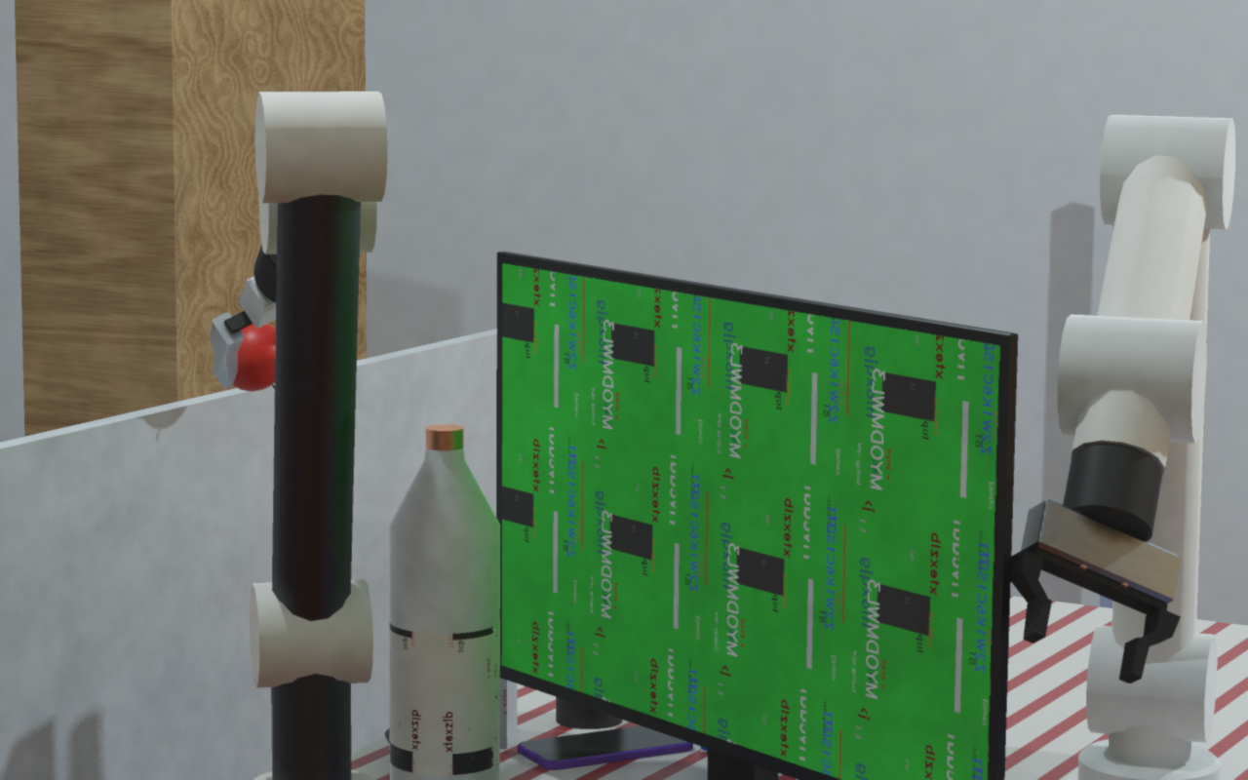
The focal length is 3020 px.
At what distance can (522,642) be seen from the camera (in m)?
2.510

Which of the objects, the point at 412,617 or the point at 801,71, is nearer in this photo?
the point at 412,617

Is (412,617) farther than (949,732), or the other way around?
(412,617)

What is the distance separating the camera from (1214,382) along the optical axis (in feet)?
15.589

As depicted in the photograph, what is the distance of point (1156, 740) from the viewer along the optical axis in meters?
2.440

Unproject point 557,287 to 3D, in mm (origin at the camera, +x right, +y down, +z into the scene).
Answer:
(-54, -83, 2427)

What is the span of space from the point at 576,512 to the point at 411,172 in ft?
8.449

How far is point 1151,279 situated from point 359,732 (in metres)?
1.152

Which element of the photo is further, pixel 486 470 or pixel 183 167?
pixel 183 167

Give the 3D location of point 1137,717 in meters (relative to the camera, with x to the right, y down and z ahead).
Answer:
(0.413, 0.263, 2.434)

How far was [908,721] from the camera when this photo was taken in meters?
2.155

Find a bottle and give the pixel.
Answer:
[445, 621]

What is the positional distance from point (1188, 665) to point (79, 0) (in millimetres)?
1765

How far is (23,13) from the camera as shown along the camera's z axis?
365.9 centimetres

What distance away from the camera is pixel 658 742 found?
259.8cm

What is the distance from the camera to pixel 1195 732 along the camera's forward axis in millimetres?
2430

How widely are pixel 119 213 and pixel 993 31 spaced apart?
1655 millimetres

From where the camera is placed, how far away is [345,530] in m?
2.306
